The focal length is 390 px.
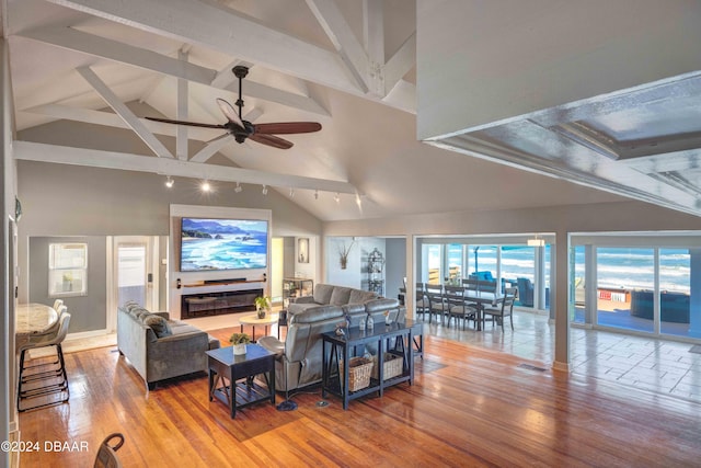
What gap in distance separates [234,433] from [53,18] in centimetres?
375

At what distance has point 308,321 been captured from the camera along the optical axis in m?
4.78

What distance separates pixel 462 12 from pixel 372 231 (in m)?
8.28

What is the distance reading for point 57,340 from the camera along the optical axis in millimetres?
4562

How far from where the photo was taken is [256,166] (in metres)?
8.56

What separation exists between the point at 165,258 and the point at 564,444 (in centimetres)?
747

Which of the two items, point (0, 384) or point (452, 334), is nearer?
point (0, 384)

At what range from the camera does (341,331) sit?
4738 mm

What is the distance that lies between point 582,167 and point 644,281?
30.7 ft

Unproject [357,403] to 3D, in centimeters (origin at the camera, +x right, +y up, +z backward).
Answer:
(8, -199, -458)

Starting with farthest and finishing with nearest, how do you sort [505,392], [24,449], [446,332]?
[446,332] > [505,392] > [24,449]

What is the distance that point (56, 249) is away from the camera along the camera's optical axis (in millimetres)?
6953

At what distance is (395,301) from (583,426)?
9.13ft

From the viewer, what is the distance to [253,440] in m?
3.77

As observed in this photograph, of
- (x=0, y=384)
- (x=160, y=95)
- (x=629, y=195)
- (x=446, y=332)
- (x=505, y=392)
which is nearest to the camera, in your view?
(x=629, y=195)

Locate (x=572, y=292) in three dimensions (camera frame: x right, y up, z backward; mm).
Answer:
(5061, -1325, -8930)

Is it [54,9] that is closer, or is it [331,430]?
[54,9]

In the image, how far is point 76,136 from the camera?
6.63m

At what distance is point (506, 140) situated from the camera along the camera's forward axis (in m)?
0.60

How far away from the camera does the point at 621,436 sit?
3.86m

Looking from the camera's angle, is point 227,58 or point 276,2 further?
point 227,58

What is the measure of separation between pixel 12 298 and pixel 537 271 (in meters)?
10.4

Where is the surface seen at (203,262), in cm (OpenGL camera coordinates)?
(-304, -59, -807)
